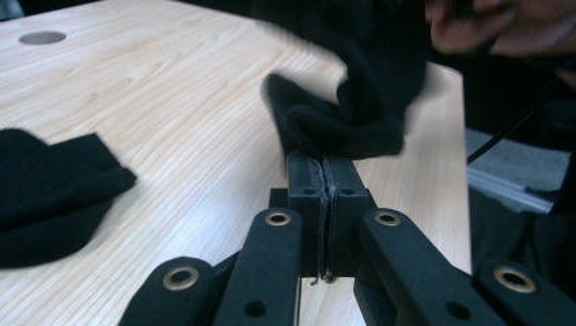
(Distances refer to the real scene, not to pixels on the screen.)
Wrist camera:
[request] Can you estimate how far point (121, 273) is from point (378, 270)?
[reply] about 152 mm
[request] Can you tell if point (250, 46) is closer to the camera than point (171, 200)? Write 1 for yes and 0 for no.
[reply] 0
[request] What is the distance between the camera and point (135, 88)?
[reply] about 307 mm
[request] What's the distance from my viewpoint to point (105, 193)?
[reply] about 180 mm
